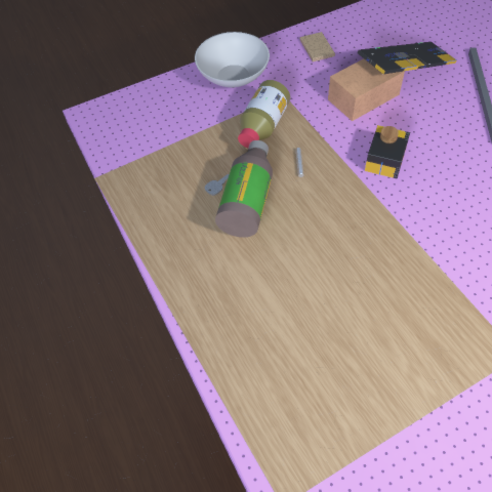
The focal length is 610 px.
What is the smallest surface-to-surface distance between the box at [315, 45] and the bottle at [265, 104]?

0.12 meters.

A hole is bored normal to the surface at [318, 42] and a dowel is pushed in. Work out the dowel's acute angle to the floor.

90°.

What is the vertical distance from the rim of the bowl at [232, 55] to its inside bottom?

0.04 meters.

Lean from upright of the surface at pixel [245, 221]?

0°.

